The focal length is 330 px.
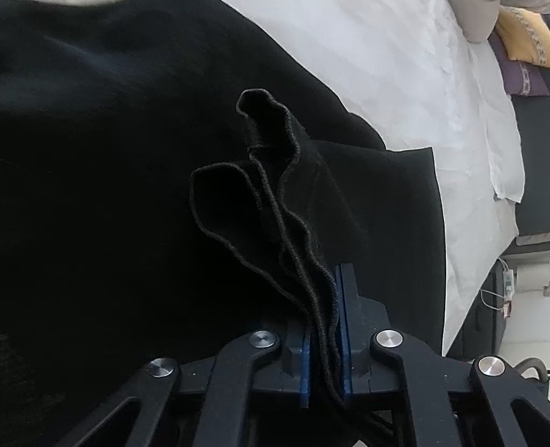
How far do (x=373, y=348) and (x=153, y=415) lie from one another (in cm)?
5.4

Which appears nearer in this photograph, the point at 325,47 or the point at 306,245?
the point at 306,245

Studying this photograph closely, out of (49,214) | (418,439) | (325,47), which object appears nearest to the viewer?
(418,439)

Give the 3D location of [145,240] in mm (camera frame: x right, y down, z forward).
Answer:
(-51, 7, 122)

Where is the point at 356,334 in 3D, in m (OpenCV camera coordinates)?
(0.021, 0.030, 0.085)

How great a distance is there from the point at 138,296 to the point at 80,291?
0.080 feet

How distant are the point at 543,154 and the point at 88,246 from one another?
165.4 centimetres

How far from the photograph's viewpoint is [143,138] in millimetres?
115

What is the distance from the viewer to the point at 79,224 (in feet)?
0.348

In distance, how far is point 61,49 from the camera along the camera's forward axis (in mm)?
92

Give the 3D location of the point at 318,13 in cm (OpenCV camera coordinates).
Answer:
(3.2, -18.4, 24.7)

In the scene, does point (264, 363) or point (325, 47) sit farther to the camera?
point (325, 47)

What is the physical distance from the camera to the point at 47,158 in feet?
0.307

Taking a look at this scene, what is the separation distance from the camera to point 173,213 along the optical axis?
0.414 ft

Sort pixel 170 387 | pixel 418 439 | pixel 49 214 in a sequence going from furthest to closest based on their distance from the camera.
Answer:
1. pixel 49 214
2. pixel 170 387
3. pixel 418 439

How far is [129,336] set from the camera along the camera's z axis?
119 mm

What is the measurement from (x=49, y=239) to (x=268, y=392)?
8.7 cm

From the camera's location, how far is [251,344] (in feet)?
0.272

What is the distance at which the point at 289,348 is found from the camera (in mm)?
83

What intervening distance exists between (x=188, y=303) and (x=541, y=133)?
1645 millimetres

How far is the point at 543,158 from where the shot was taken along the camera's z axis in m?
1.115

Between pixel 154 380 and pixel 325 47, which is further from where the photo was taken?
pixel 325 47

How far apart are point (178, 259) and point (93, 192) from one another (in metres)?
0.043
